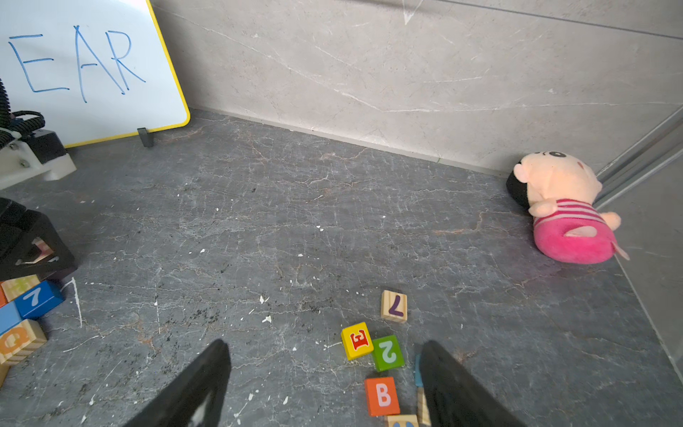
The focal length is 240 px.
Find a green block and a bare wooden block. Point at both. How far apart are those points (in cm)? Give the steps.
Green block: at (387, 354), depth ≈ 26.8 cm
Bare wooden block: at (395, 301), depth ≈ 30.4 cm
Difference across the image ≈ 4.7 cm
Depth difference = 30.4 - 26.8 = 3.6 cm
Straight-line distance = √(difference across the image² + depth difference²) = √(4.7² + 3.6²) = 5.9 cm
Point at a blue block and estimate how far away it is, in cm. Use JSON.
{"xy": [46, 294], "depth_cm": 27.6}
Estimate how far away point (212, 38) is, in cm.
45.0
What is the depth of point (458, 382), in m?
0.070
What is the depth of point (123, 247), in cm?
33.3
